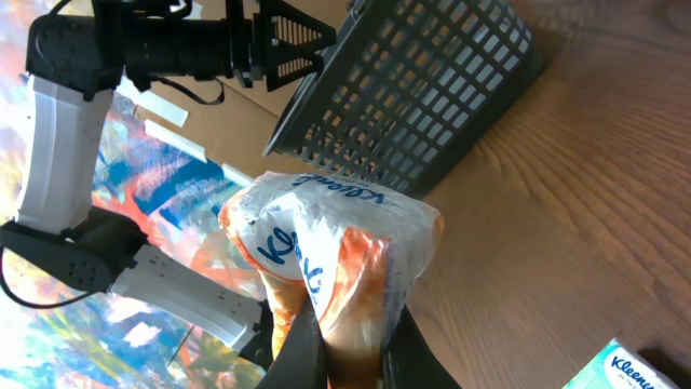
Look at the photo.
Q: What depth would a depth sensor at the camera report for the spot at pixel (545, 29)? (Unit: centimeters) Leave out the unit.
A: 57.5
Q: Find the distance between the spot at pixel (189, 121) and the camera. (Unit: centimeters) Leave out the unit.
A: 95.2
Q: Q: distance between the spot at pixel (118, 153) and the spot at pixel (113, 333)? (Unit: centimeters) Leave out the unit.
A: 72.8
Q: What distance is the spot at pixel (113, 333) from the camera at? (Unit: centimeters) Leave out the unit.
A: 128.6
Q: Report the depth value at the spot at pixel (459, 322). (Unit: centimeters) Leave out the unit.
A: 41.4
